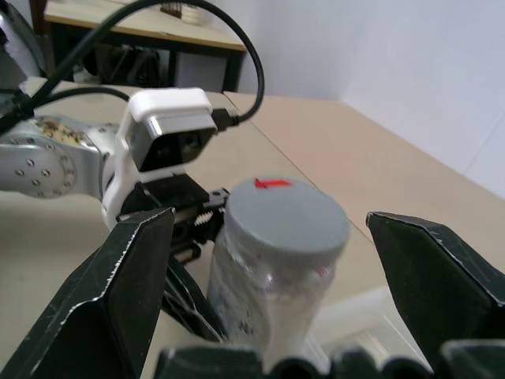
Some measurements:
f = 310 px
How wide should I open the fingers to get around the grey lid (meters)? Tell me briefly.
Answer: 0.048 m wide.
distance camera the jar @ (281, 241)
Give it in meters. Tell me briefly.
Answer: Somewhere near 0.111 m.
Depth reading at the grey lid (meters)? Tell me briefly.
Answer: About 0.119 m.
